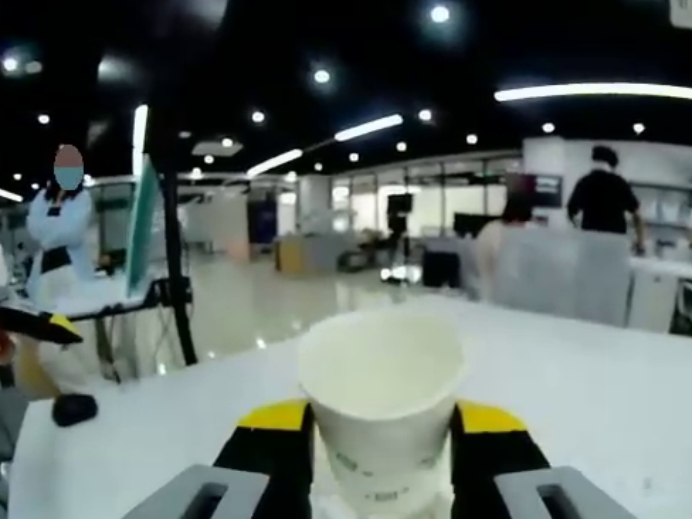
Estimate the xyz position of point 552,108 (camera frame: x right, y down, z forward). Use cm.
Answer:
(299.1, -233.0, 328.8)

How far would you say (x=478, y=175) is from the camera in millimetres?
5175

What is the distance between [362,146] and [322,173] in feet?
3.140

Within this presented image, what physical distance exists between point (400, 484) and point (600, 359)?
59.2cm

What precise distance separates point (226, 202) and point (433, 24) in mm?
5128

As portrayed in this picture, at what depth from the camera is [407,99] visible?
3674 millimetres

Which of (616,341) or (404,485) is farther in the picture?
(616,341)

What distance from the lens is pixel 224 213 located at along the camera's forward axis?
19.331 feet

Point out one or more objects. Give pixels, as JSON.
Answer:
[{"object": "paper cup", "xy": [382, 407]}]

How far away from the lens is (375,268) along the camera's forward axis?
19.329 feet

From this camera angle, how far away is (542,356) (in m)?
0.484

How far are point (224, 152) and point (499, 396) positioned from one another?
6.162 metres

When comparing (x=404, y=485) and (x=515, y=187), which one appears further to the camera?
(x=515, y=187)

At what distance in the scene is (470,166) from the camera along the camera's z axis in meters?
5.243

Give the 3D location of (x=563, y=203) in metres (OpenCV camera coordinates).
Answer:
(2.046, -0.564, 2.279)

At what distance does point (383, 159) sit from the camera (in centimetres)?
571.4

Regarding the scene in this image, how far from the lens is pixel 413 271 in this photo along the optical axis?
504.5cm

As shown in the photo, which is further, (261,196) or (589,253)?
(261,196)
